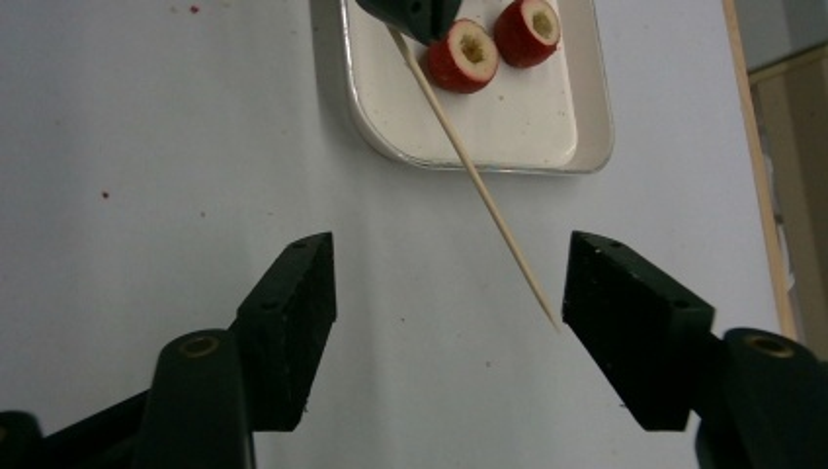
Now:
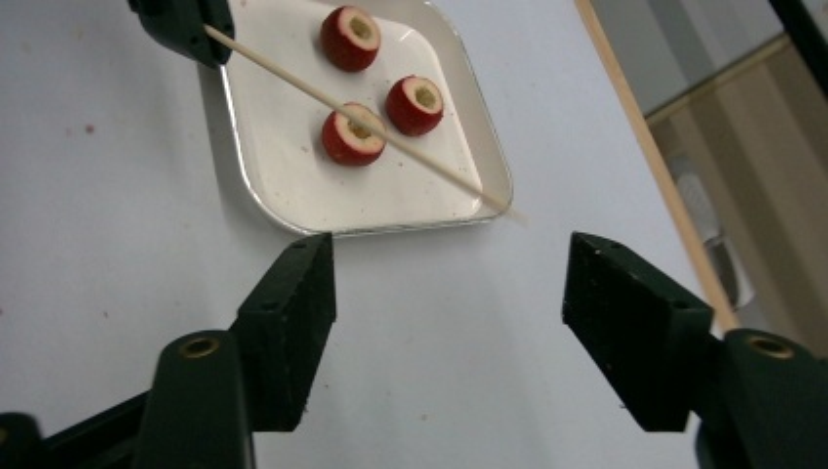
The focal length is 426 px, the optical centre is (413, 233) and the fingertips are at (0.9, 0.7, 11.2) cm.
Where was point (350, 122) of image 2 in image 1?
[462, 41]
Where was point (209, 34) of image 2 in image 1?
out of view
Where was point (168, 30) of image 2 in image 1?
out of view
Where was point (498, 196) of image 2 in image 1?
[594, 149]
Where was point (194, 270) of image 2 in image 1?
[287, 181]
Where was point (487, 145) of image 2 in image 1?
[592, 89]
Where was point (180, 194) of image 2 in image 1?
[279, 97]
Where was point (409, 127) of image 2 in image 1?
[517, 57]
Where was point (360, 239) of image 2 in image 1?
[452, 174]
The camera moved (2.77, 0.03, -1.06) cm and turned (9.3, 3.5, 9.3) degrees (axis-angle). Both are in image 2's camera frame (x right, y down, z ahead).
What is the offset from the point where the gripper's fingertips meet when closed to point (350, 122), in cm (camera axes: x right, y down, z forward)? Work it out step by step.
In image 1: (462, 41)
Lens distortion: small
Without the rotation = (462, 41) rotated by (-9.3, -3.5, -9.3) degrees = (409, 116)
Shift in x = 409 - 350 = 59 px
Pixels from centre = 409 - 413 = -4 px
Depth = (focal length * move right - pixels from centre * move ahead) / shift = (426 * 2.77 - (-4) * (-1.06)) / 59 = (1180.02 - 4.24) / 59 = 1175.78 / 59 = 19.9 cm
Right of the camera = (x - centre x) * depth / focal length = (350 - 413) * 19.9 / 426 = -2.9 cm
Down from the camera = (y - centre y) * depth / focal length = (122 - 233) * 19.9 / 426 = -5.2 cm
From the fingertips = (right, down, depth) - fingertips = (-2.9, -5.2, 19.9) - (0.9, 0.7, 11.2) = (-3.8, -5.9, 8.7) cm
Between the fingers? no
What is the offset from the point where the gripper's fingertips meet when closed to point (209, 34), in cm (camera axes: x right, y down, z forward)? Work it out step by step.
In image 1: out of view, so can't triangulate
Estimated depth: about 13.4 cm
Right of the camera = (x - centre x) * depth / focal length = (209 - 413) * 13.4 / 426 = -6.4 cm
Down from the camera = (y - centre y) * depth / focal length = (34 - 233) * 13.4 / 426 = -6.3 cm
From the fingertips = (right, down, depth) - fingertips = (-6.4, -6.3, 13.4) - (0.9, 0.7, 11.2) = (-7.3, -7.0, 2.2) cm
Between the fingers? no
